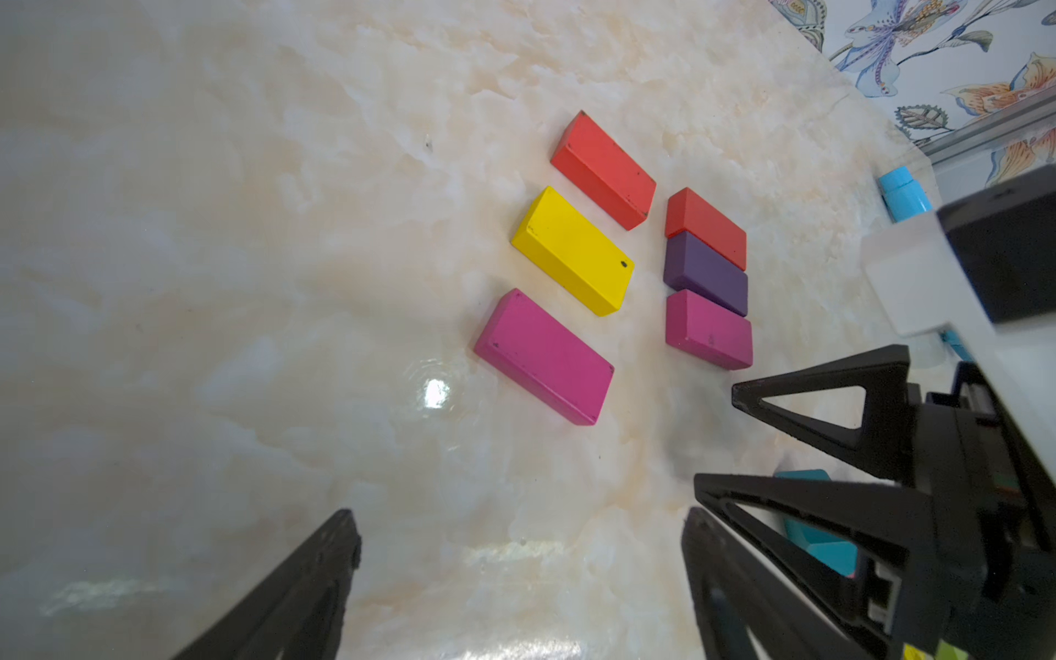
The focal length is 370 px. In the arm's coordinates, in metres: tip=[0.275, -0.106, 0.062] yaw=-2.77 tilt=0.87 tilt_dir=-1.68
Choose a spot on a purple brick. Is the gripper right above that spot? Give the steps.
Purple brick: at (698, 269)
Spot straight below the gripper: (455, 500)
Gap right in the picture ≈ 0.136 m
Gap up in the picture ≈ 0.110 m
Picture right, in the arm's axes = (cos(yaw), sin(yaw)) = (cos(-2.77), sin(-2.77)) = (-0.932, -0.363)
Picture up, in the arm's axes = (-sin(yaw), cos(yaw)) = (0.363, -0.932)
Move = gap right × picture right + gap up × picture up = 0.136 × (-0.932, -0.363) + 0.110 × (0.363, -0.932) = (-0.087, -0.152) m
Target = tip + move = (0.275, -0.106) + (-0.087, -0.152) = (0.188, -0.258) m
Length of the move = √((-0.087)² + (-0.152)²) = 0.175 m
Lined up (within 0.02 m)? 0.175 ≥ 0.02, so no
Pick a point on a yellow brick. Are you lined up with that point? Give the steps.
Yellow brick: at (566, 246)
Spot straight below the gripper: (455, 500)
Gap right in the picture ≈ 0.043 m
Gap up in the picture ≈ 0.102 m
Picture right, in the arm's axes = (cos(yaw), sin(yaw)) = (cos(-2.77), sin(-2.77)) = (-0.932, -0.363)
Picture up, in the arm's axes = (-sin(yaw), cos(yaw)) = (0.363, -0.932)
Move = gap right × picture right + gap up × picture up = 0.043 × (-0.932, -0.363) + 0.102 × (0.363, -0.932) = (-0.003, -0.111) m
Target = tip + move = (0.275, -0.106) + (-0.003, -0.111) = (0.272, -0.217) m
Length of the move = √((-0.003)² + (-0.111)²) = 0.111 m
Lined up (within 0.02 m)? 0.111 ≥ 0.02, so no
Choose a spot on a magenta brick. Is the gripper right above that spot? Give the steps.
Magenta brick: at (526, 345)
Spot straight below the gripper: (455, 500)
Gap right in the picture ≈ 0.022 m
Gap up in the picture ≈ 0.056 m
Picture right, in the arm's axes = (cos(yaw), sin(yaw)) = (cos(-2.77), sin(-2.77)) = (-0.932, -0.363)
Picture up, in the arm's axes = (-sin(yaw), cos(yaw)) = (0.363, -0.932)
Move = gap right × picture right + gap up × picture up = 0.022 × (-0.932, -0.363) + 0.056 × (0.363, -0.932) = (0.000, -0.060) m
Target = tip + move = (0.275, -0.106) + (0.000, -0.060) = (0.275, -0.166) m
Length of the move = √(0.000² + (-0.060)²) = 0.060 m
Lined up (within 0.02 m)? 0.060 ≥ 0.02, so no
